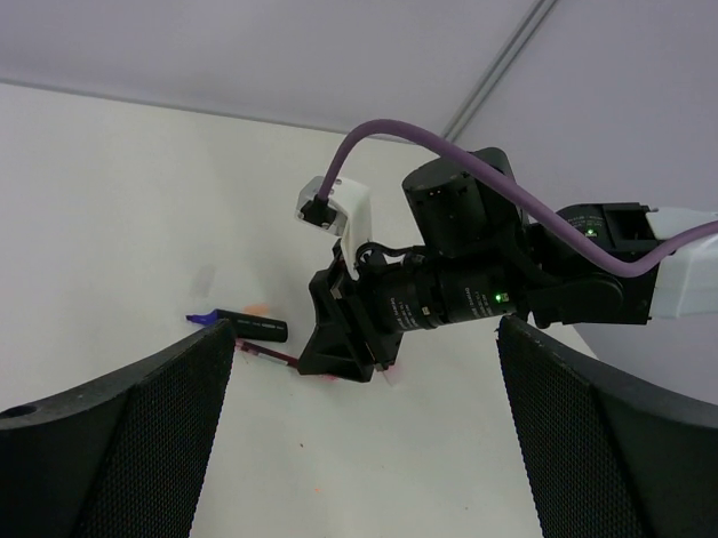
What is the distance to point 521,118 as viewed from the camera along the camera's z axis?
2.889 ft

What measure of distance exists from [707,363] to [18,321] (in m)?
0.878

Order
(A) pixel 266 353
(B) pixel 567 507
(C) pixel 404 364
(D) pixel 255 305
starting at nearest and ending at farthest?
(B) pixel 567 507
(A) pixel 266 353
(D) pixel 255 305
(C) pixel 404 364

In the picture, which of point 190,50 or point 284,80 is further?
point 284,80

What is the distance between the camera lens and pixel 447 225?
28.8 centimetres

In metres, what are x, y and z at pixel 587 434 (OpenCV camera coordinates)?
(0.045, 0.033, 0.087)

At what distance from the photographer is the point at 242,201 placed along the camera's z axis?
57.2cm

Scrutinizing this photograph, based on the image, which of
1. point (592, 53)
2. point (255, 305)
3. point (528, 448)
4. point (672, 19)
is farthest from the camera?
point (592, 53)

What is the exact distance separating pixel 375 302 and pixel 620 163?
625 millimetres

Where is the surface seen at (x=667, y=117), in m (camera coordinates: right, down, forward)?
(0.487, -0.240, 0.691)

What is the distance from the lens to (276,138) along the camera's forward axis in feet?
2.309

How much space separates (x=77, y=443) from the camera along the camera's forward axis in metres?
0.071

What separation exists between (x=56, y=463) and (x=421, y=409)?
1.494ft

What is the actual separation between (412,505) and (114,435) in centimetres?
39.2

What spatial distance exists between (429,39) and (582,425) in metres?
0.822

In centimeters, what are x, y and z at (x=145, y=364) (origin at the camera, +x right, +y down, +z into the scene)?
(-5.0, 2.2, 10.5)

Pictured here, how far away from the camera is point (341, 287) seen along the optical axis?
1.080ft

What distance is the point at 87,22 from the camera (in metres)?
0.536

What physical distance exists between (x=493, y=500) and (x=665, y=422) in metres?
0.458

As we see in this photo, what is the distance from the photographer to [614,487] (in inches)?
3.04

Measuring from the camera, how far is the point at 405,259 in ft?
1.139

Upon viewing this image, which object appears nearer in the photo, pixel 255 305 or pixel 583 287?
pixel 583 287
